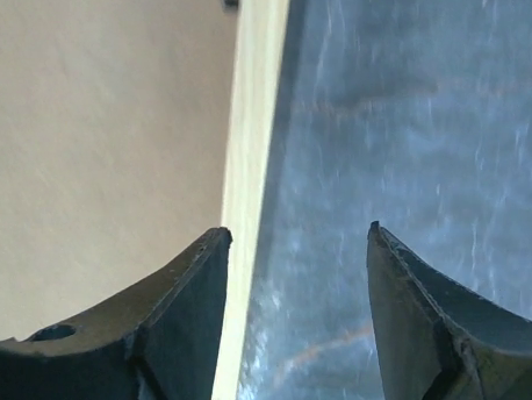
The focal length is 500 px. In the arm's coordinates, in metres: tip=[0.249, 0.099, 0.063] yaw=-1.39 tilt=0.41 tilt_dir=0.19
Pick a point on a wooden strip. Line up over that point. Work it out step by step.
Wooden strip: pixel (251, 91)
Going straight down, the gripper lands at: (298, 155)
Error right in the image: about -0.017 m
Error up in the image: about 0.029 m
Image right, in the arm's axes = (cos(yaw), sin(yaw)) = (cos(-1.39), sin(-1.39)) = (0.180, -0.984)
Image up, in the arm's axes = (-sin(yaw), cos(yaw)) = (0.984, 0.180)
Move = error right * image right + error up * image up = -0.017 * (0.180, -0.984) + 0.029 * (0.984, 0.180) = (0.025, 0.022) m
Goal = tip + move = (0.249, 0.099) + (0.025, 0.022) = (0.274, 0.121) m
Distance to move = sqrt(0.025^2 + 0.022^2) = 0.033 m
Lined up to begin with (within 0.02 m)? 0.033 >= 0.02, so no
